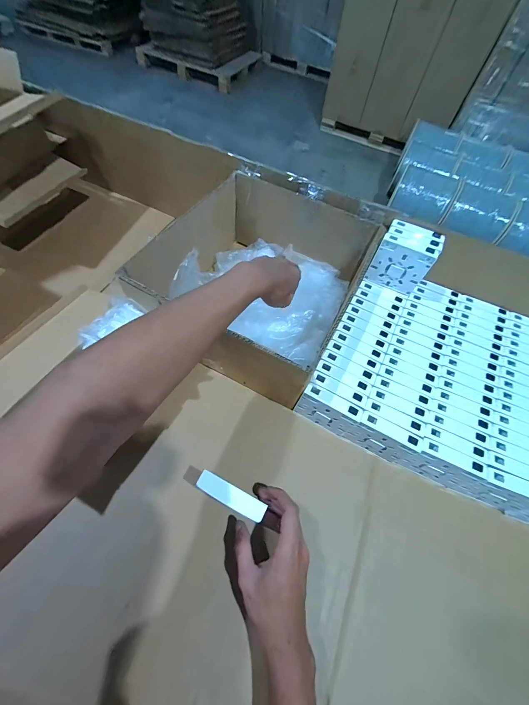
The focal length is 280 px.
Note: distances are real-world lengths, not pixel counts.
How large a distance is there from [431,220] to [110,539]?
220.9 cm

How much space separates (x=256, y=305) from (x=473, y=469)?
403mm

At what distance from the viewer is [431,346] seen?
46.0 centimetres

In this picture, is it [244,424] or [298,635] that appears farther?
[244,424]

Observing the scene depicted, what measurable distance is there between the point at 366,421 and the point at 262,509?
0.18 metres

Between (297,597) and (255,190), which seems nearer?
(297,597)

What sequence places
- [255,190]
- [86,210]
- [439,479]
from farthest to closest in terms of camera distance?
[86,210]
[255,190]
[439,479]

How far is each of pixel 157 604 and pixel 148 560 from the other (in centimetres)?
4.8

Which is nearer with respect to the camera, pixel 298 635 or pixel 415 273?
pixel 298 635

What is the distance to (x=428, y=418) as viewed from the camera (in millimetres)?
398

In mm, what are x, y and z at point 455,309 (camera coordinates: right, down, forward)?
(339, -76, 499)

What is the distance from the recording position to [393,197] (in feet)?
6.10

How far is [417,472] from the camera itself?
17.18 inches

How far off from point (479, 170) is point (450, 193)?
0.42 meters

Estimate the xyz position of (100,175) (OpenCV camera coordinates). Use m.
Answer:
(-0.399, -0.432, 0.685)

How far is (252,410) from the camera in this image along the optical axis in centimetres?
46.7

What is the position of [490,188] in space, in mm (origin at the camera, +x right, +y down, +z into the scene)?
(1409, -1024, 1759)

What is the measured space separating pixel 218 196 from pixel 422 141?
220.1 centimetres

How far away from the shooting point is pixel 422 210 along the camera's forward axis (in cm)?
180.1

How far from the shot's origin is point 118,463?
0.40m

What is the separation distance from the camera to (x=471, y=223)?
1.69m

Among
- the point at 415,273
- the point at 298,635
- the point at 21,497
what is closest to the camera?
the point at 21,497

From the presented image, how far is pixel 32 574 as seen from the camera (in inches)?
12.77
